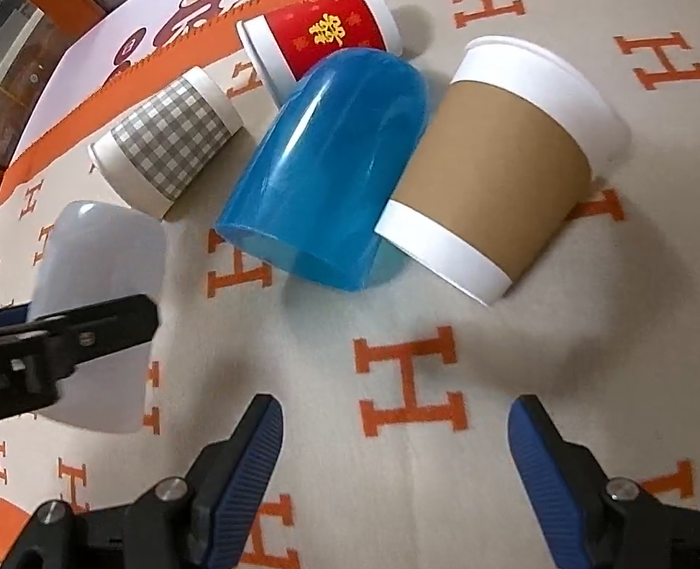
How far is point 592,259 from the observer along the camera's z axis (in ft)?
0.530

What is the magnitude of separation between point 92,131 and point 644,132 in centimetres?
48.1

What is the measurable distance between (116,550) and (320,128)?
155mm

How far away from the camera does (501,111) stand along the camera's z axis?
12.9cm

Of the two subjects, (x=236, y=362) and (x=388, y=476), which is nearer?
(x=388, y=476)

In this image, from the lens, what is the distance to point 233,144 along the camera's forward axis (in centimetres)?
27.5

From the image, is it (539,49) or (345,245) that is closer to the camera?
(539,49)

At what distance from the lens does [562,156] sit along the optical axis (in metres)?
0.130

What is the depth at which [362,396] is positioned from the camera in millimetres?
186

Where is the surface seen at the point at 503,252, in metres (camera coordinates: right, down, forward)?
(0.050, -0.011, 0.138)

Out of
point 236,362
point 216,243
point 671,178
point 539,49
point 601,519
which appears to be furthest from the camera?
point 216,243

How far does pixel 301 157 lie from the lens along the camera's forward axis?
164 mm

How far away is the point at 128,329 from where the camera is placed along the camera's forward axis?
14.4 centimetres

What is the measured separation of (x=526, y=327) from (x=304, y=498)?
0.122 m

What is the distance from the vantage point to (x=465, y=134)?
136mm

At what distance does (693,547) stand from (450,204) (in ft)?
0.384

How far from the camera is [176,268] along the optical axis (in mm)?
259

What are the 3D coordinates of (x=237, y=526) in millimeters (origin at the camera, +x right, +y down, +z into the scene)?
(-25, 52, 83)

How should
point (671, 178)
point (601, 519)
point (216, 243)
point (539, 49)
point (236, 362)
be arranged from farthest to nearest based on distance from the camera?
1. point (216, 243)
2. point (236, 362)
3. point (671, 178)
4. point (539, 49)
5. point (601, 519)

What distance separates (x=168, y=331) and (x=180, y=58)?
271 mm

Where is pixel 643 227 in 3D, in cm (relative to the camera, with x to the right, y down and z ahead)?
(12.3, -2.5, 15.5)

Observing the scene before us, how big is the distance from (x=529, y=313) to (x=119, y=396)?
17.5 cm
